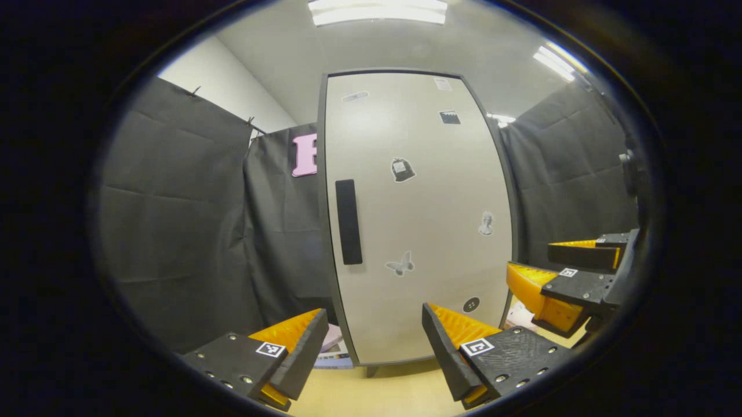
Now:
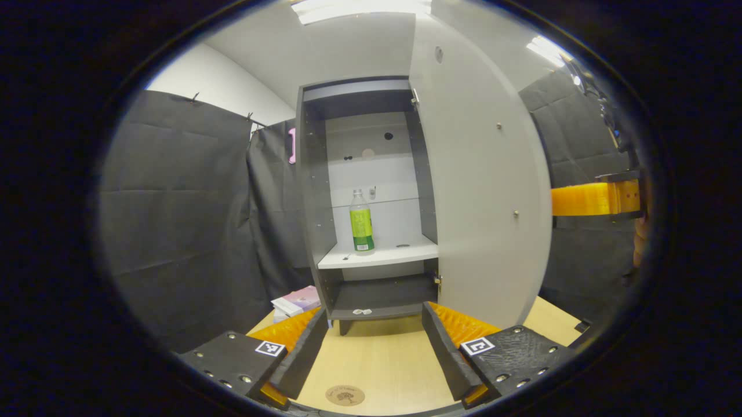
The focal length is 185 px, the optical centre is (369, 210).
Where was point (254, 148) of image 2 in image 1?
[253, 157]
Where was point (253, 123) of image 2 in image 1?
[253, 128]
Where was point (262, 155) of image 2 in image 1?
[261, 165]
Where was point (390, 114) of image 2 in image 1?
hidden
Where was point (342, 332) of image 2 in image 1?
[368, 375]
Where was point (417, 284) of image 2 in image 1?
hidden
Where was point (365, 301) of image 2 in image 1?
hidden
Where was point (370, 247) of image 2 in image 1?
hidden
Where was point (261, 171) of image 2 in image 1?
[259, 183]
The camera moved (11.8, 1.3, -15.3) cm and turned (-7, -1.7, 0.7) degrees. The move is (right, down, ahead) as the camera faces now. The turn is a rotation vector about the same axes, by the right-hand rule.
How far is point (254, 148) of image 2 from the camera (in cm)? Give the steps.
Same point in image 1: (253, 157)
Lens distortion: too large to triangulate
Estimated depth ≈ 113.1 cm
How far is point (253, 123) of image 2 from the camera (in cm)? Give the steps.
Same point in image 1: (253, 128)
Lens distortion: too large to triangulate
Estimated depth ≈ 116.9 cm
